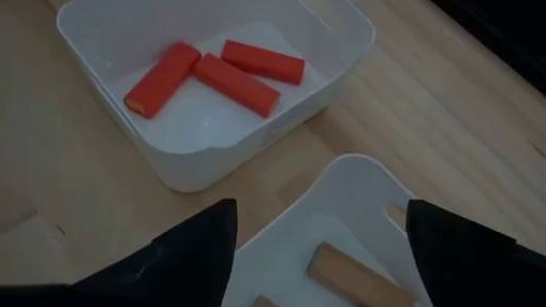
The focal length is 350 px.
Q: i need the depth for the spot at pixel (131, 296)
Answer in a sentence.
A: The camera is separated from the spot at pixel (131, 296) by 1.9 in.
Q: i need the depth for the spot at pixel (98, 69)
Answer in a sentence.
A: The camera is separated from the spot at pixel (98, 69) by 10.7 in.
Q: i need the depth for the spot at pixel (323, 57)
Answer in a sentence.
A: The camera is separated from the spot at pixel (323, 57) by 13.3 in.
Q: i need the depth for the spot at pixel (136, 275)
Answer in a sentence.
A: The camera is separated from the spot at pixel (136, 275) by 2.4 in.
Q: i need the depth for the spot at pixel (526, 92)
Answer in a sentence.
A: The camera is separated from the spot at pixel (526, 92) by 14.9 in.
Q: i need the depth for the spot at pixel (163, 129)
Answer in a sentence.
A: The camera is separated from the spot at pixel (163, 129) by 11.2 in.
